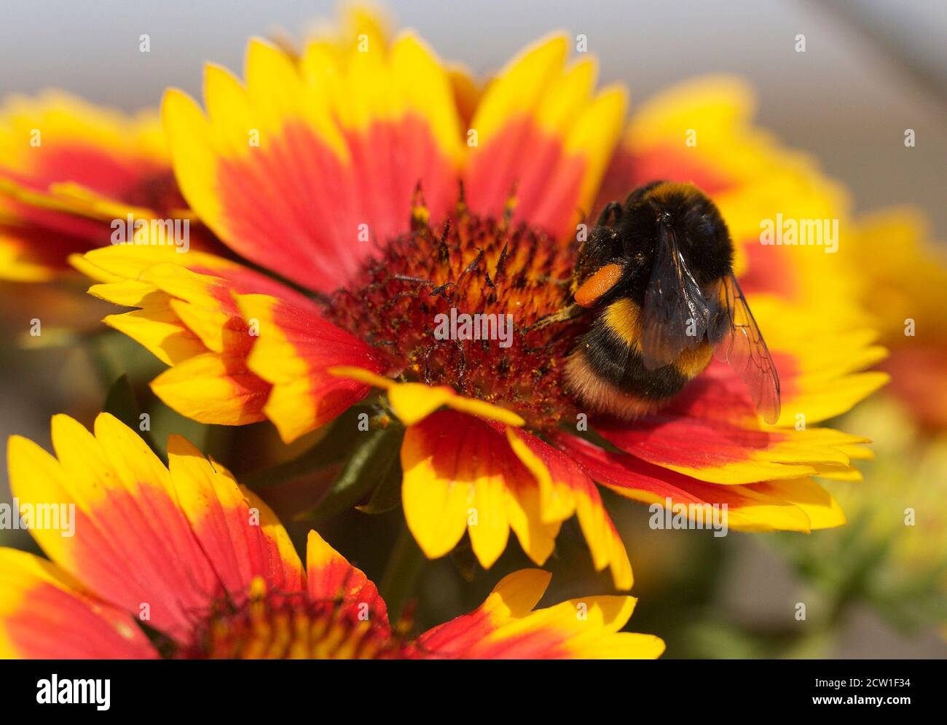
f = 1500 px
the bumblebee grip opening:
0.012 meters
est. length of the gaillardia flower at column 494, row 254:
0.060 meters
